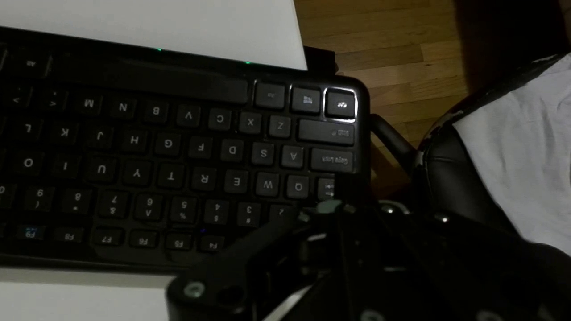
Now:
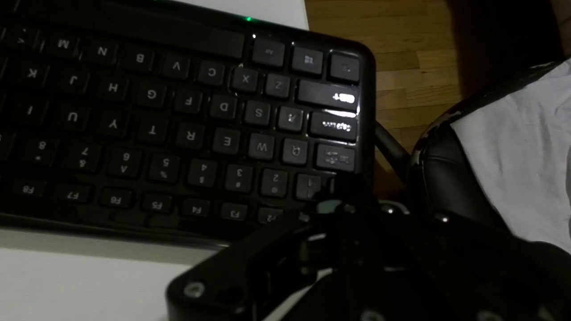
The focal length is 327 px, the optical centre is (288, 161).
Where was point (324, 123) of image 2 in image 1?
[323, 158]
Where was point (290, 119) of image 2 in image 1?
[292, 157]
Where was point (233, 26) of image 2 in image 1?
[234, 71]
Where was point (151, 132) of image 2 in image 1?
[170, 178]
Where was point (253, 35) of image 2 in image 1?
[255, 81]
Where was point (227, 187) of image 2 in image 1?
[238, 224]
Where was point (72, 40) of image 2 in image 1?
[96, 99]
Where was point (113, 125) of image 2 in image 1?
[136, 174]
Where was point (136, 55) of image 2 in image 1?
[152, 108]
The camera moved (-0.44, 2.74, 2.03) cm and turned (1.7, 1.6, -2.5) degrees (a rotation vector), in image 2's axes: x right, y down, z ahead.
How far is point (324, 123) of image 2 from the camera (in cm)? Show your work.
In image 1: (323, 158)
Lens distortion: small
Without the rotation = (323, 158) rotated by (-1.7, -1.6, 2.5) degrees = (314, 169)
Disparity in y = 169 - 123 = 46 px
Pixels from centre = 169 - 161 = 8 px
Depth = (focal length × move down - pixels from centre × move ahead) / disparity = (327 × 2.74 - 8 × 2.03) / 46 = (895.98 - 16.24) / 46 = 879.74 / 46 = 19.1 cm
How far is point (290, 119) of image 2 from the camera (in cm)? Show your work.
In image 1: (292, 157)
Lens distortion: small
Without the rotation = (292, 157) rotated by (-1.7, -1.6, 2.5) degrees = (283, 167)
Disparity in y = 167 - 119 = 48 px
Pixels from centre = 167 - 161 = 6 px
Depth = (focal length × move down - pixels from centre × move ahead) / disparity = (327 × 2.74 - 6 × 2.03) / 48 = (895.98 - 12.18) / 48 = 883.8 / 48 = 18.4 cm
